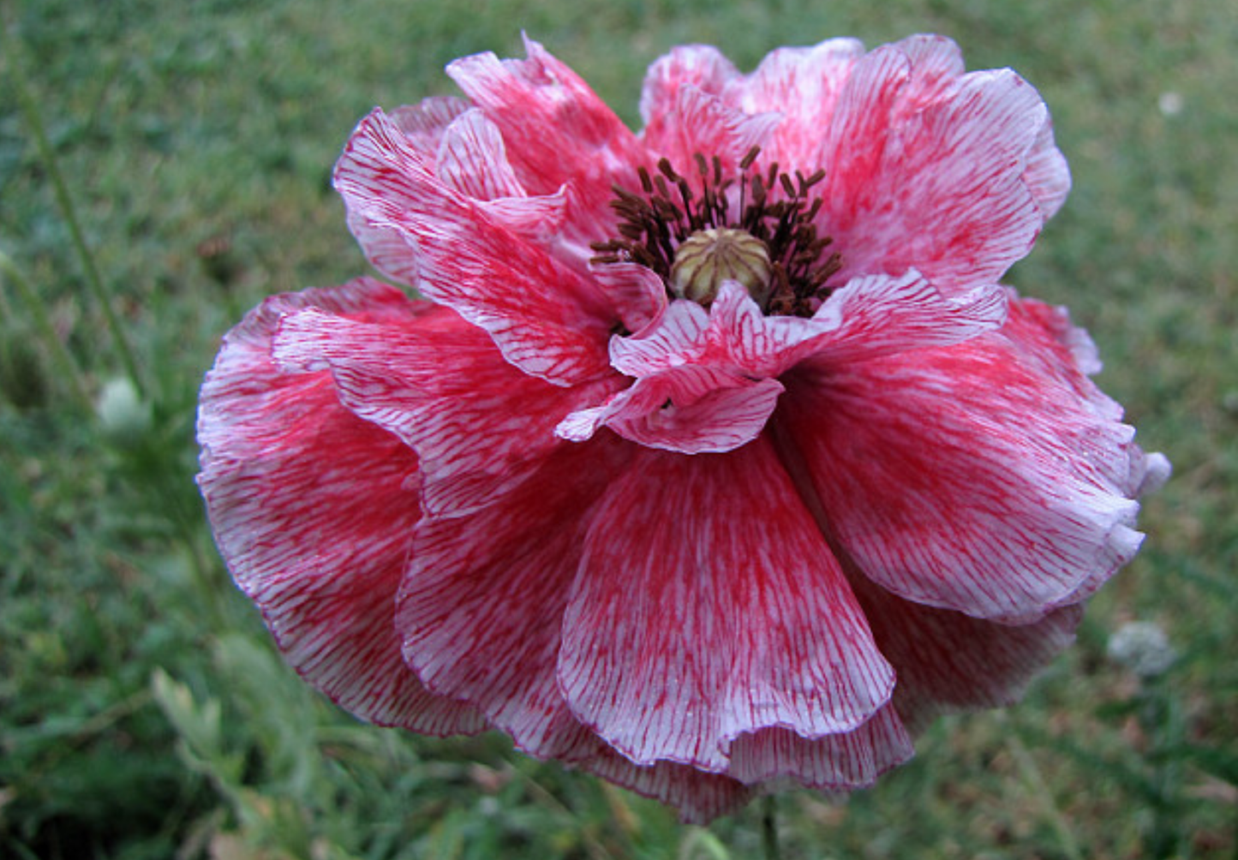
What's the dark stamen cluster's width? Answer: Approximately 2.5 cm.
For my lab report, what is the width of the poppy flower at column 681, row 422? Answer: Approximately 8.4 cm.
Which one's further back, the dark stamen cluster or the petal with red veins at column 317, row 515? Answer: The dark stamen cluster.
